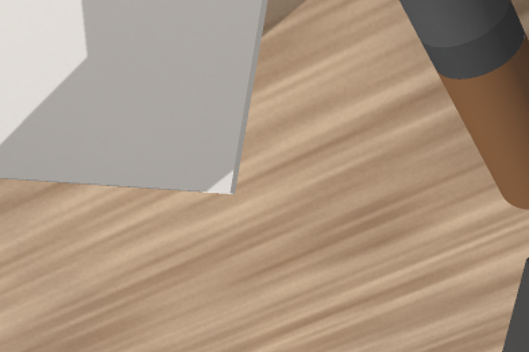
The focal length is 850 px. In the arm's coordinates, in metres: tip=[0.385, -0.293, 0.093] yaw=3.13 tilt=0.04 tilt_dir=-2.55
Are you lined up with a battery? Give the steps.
Battery: pixel (486, 64)
Spot straight below the gripper: (222, 170)
Error right in the picture ~ 0.040 m
Error up in the picture ~ 0.029 m
Picture right, in the arm's axes = (cos(yaw), sin(yaw)) = (cos(3.13), sin(3.13)) = (-1.000, 0.012)
Picture up, in the arm's axes = (-sin(yaw), cos(yaw)) = (-0.012, -1.000)
Move = error right * picture right + error up * picture up = 0.040 * (-1.000, 0.012) + 0.029 * (-0.012, -1.000) = (-0.040, -0.029) m
Goal = tip + move = (0.385, -0.293) + (-0.040, -0.029) = (0.345, -0.322) m
Length of the move = sqrt((-0.040)**2 + (-0.029)**2) = 0.049 m
Lined up (within 0.02 m)? 0.049 >= 0.02, so no
